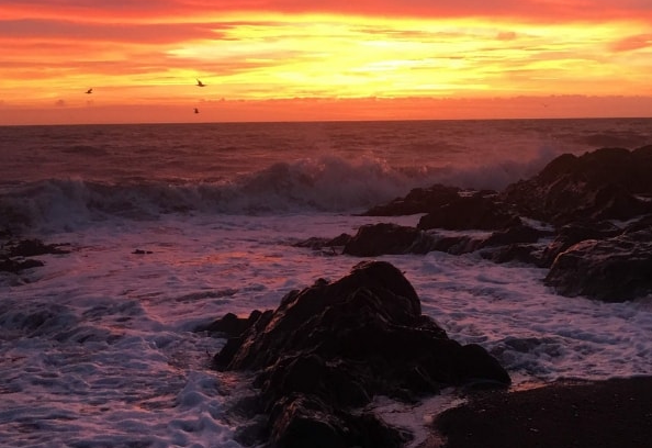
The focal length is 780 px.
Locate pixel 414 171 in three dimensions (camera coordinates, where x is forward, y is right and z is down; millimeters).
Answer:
(38195, 4306, -2539)

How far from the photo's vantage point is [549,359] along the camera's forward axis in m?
10.6

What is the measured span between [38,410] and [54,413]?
0.25m

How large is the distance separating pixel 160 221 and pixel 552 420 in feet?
70.3

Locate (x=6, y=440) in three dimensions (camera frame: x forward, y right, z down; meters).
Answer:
(8.18, -3.34, 2.26)

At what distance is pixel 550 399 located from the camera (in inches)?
355

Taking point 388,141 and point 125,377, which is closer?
point 125,377

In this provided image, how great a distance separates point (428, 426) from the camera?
828cm

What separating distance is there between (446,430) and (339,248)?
12236 mm

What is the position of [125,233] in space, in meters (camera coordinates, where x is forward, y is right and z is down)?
(25.11, -6.40, 0.30)

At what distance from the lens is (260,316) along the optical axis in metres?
11.5

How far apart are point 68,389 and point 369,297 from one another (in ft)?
13.1

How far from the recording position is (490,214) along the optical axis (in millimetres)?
20949

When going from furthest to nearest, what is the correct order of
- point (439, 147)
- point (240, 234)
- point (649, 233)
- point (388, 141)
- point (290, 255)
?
point (388, 141)
point (439, 147)
point (240, 234)
point (290, 255)
point (649, 233)

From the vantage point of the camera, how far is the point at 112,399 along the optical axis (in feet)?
31.0

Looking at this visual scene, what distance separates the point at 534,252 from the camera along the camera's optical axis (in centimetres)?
1710

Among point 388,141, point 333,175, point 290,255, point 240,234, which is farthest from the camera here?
point 388,141

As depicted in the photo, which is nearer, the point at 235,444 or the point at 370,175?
the point at 235,444

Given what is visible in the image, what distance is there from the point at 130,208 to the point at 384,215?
971 cm

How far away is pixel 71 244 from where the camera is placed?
74.1 feet

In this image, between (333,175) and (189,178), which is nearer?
(333,175)

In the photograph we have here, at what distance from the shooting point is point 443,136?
75607mm

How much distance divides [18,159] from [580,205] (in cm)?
3821
